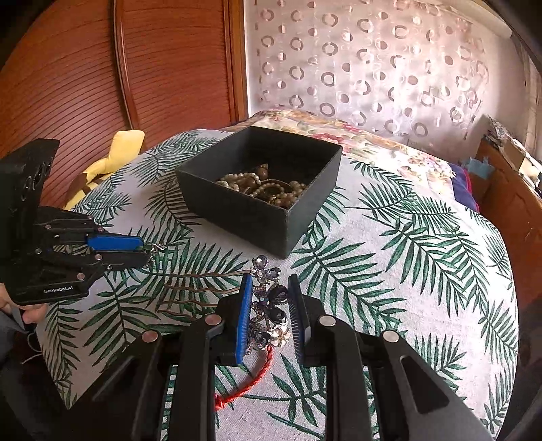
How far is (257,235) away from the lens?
17.3cm

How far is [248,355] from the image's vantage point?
0.401 feet

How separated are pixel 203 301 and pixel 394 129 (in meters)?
2.087

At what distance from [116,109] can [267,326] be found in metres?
0.973

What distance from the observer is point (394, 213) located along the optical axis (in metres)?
0.213

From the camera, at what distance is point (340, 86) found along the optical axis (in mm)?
1526

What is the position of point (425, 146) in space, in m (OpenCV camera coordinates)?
(1.470, -0.777, 1.447)

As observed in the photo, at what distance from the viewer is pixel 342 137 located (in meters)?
1.076

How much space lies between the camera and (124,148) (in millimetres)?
491

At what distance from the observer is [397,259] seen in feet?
0.557

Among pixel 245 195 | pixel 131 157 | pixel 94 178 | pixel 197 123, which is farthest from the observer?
pixel 197 123

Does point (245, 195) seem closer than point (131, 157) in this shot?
Yes

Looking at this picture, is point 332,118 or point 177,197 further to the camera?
point 332,118

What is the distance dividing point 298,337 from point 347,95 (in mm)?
2082

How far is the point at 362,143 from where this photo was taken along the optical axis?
1.029 meters

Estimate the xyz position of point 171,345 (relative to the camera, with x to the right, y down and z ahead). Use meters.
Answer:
(-0.039, 0.046, 0.066)

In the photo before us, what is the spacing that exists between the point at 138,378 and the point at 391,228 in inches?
9.28

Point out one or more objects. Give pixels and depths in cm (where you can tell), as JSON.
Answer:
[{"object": "pale flower", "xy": [280, 336], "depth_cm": 12.4}, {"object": "palm-leaf-print cloth", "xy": [390, 271], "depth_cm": 16.2}, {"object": "braided red cord bracelet", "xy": [251, 383]}, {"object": "soft yellow plush toy", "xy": [112, 153], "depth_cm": 45.9}]
